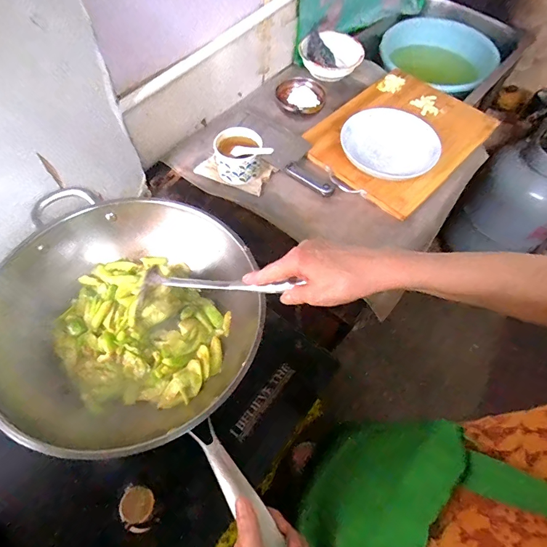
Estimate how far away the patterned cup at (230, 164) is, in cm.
72.7
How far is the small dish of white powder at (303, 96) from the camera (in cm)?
84.0
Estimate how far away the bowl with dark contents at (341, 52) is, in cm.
92.1
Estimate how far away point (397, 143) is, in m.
0.722
